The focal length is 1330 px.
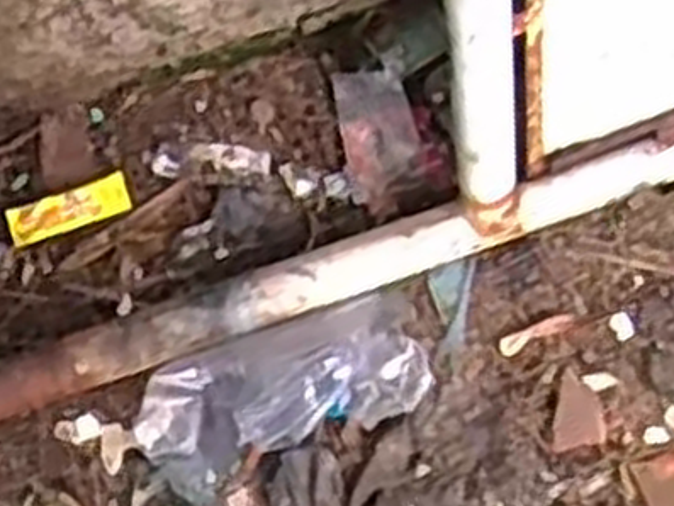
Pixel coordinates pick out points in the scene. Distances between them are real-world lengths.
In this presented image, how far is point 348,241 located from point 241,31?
0.245 metres

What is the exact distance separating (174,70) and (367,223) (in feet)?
0.849

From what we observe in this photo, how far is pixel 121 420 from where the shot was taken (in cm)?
130.5

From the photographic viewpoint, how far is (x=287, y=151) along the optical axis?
1.364m

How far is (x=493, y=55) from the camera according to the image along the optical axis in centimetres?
110.9

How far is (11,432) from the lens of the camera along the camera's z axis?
130.2 cm

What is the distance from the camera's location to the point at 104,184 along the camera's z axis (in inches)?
52.68

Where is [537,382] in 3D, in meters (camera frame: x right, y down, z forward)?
(0.197, 0.126, 1.321)

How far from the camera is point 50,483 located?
1299 millimetres

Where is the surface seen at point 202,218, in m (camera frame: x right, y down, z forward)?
(-0.135, -0.036, 1.341)

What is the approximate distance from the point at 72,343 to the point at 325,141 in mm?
326

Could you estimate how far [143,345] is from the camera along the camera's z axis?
1.254 m

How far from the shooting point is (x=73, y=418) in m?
1.306

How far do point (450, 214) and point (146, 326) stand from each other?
309mm

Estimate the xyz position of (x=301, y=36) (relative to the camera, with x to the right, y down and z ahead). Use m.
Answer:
(-0.038, -0.231, 1.406)

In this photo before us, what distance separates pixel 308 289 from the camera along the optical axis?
127.5 cm

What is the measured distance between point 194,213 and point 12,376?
0.238m
